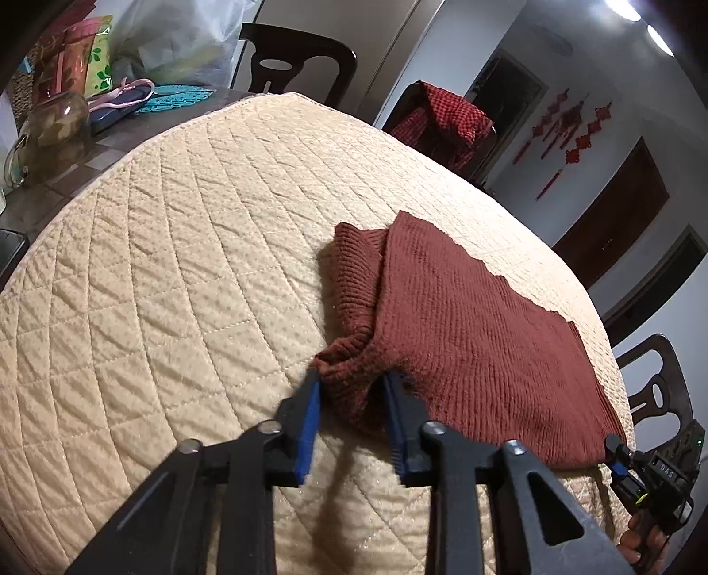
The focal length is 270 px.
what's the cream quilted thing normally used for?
covering a bed or table
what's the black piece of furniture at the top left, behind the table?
a chair
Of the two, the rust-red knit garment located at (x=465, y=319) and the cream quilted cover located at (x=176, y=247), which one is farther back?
Of the pair the rust-red knit garment located at (x=465, y=319) and the cream quilted cover located at (x=176, y=247), the one farther out is the rust-red knit garment.
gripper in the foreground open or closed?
open, at least partly
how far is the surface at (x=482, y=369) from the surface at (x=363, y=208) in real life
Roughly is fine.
distance from the surface at (x=363, y=208) to the surface at (x=482, y=369) is roughly 0.17 meters
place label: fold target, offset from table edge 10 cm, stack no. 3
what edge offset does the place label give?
10 cm
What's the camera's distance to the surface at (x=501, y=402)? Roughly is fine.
The estimated depth of the surface at (x=501, y=402) from the camera is 0.14 meters.
